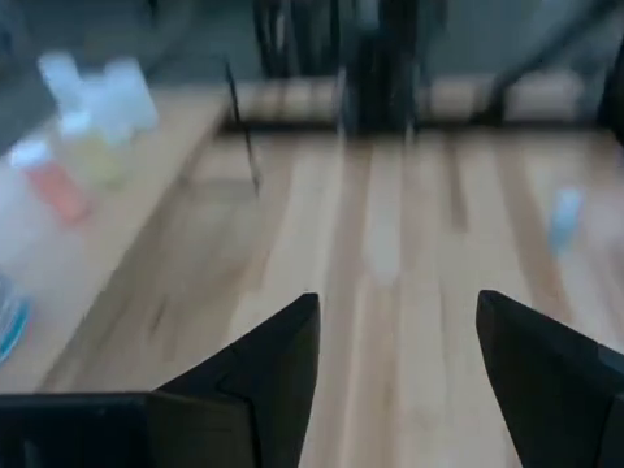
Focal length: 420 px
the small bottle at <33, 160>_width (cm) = 2.7
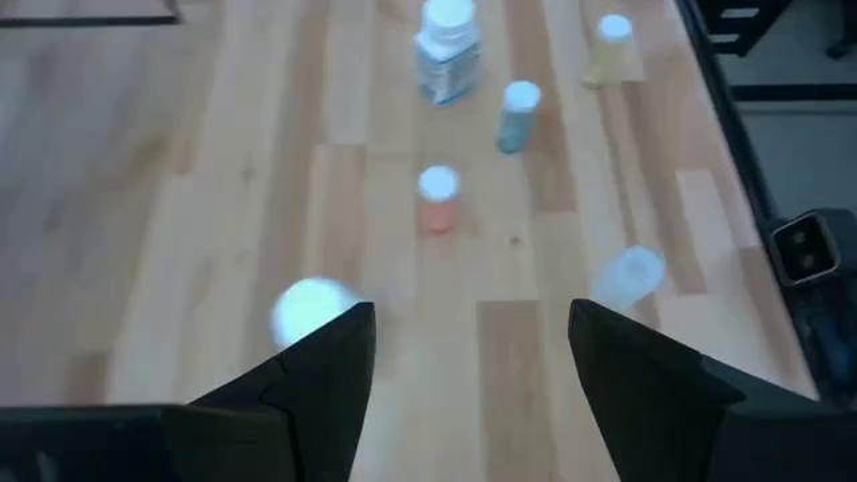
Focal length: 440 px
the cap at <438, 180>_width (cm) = 2.6
